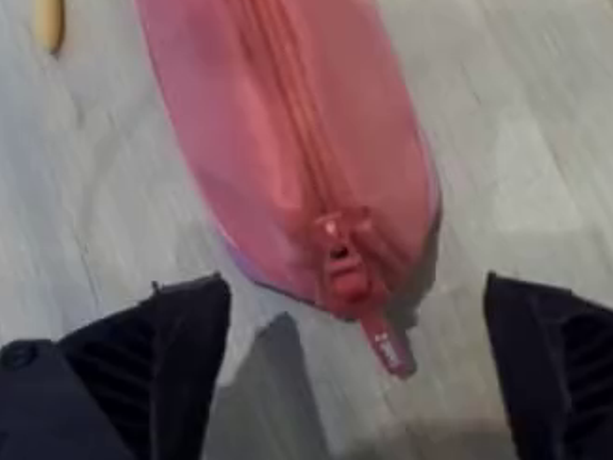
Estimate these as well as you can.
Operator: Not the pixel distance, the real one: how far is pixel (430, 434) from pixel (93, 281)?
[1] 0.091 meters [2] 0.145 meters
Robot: [2] 0.145 meters
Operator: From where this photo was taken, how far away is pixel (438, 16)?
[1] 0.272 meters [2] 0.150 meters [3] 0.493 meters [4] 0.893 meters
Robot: [1] 0.272 meters
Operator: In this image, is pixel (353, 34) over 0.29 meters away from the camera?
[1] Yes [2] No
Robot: [2] No
